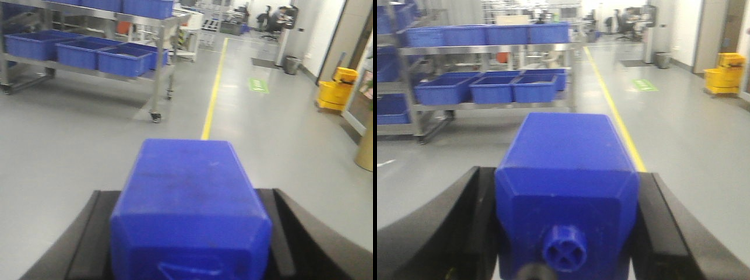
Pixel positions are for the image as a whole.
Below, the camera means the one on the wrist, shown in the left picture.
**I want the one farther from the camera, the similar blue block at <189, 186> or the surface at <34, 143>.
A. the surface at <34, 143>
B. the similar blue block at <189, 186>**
A.

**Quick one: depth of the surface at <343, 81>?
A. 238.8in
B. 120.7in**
B.

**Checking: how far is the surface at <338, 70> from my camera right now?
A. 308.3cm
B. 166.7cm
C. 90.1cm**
A.

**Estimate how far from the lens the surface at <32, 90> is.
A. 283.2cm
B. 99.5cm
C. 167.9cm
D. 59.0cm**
A.

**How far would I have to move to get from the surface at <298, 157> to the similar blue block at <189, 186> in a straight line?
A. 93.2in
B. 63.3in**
A.

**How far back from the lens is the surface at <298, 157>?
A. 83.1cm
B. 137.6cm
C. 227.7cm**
C.

